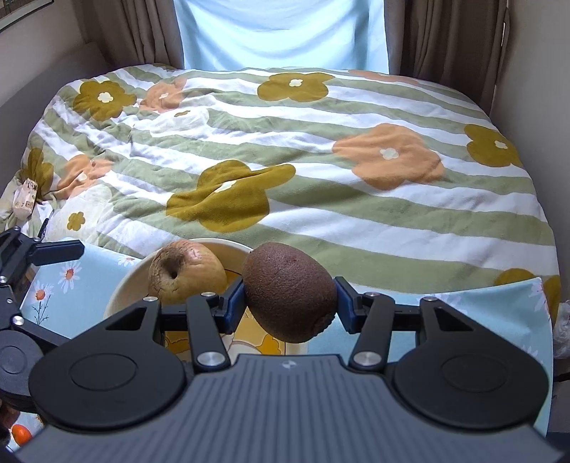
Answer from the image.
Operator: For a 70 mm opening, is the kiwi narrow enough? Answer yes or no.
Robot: Yes
